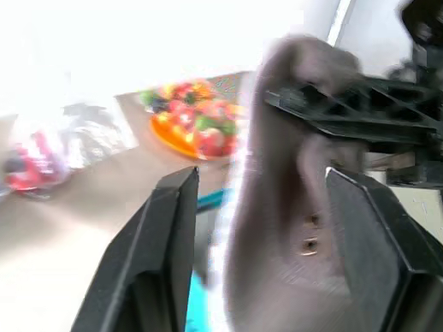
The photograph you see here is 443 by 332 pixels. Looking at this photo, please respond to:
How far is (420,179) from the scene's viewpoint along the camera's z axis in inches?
5.94

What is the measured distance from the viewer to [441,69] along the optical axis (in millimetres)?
156

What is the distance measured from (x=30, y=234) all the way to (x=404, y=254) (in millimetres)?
388

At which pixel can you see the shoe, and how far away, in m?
(291, 213), 0.138 m

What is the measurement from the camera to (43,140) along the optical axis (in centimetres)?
38.9

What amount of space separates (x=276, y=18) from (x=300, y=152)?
718 millimetres

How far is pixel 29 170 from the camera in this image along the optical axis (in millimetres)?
385

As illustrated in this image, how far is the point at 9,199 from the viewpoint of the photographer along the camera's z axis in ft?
1.31

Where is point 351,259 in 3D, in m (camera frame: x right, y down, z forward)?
(0.032, 0.023, 0.081)

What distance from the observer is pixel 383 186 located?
80mm

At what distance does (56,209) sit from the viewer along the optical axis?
40.0 centimetres

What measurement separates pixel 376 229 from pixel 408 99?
0.330ft

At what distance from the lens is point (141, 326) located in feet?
0.21

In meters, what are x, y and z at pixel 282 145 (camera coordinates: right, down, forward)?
(0.025, -0.009, 0.140)

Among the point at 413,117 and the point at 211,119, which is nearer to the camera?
the point at 413,117

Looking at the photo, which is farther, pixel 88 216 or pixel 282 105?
pixel 88 216

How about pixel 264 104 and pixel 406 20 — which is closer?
pixel 264 104

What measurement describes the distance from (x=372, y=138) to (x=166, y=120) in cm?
44.3
